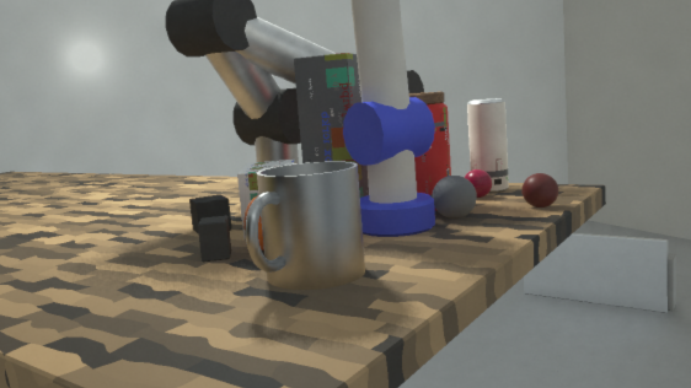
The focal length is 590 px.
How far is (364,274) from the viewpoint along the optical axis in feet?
1.738

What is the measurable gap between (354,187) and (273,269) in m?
0.098

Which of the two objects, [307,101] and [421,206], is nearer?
[421,206]

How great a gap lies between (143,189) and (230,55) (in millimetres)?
495

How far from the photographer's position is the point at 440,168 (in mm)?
765

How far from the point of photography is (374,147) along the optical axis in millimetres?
642

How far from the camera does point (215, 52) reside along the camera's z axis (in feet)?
2.608

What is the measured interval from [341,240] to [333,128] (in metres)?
0.266

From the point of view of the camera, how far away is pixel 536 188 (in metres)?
0.726

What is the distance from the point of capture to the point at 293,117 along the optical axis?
885 mm

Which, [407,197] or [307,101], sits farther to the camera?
[307,101]

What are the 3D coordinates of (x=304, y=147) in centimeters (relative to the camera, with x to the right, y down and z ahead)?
(-5.3, -5.9, 75.1)

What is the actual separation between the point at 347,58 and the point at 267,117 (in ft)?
0.655

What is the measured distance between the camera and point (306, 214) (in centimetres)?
48.7

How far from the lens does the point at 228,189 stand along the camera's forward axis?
109.9 centimetres

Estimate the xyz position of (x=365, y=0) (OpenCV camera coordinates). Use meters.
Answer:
(0.022, -0.209, 0.635)
